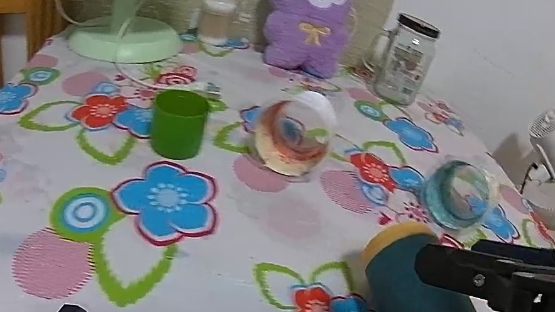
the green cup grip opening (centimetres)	5
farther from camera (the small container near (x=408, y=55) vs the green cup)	small container
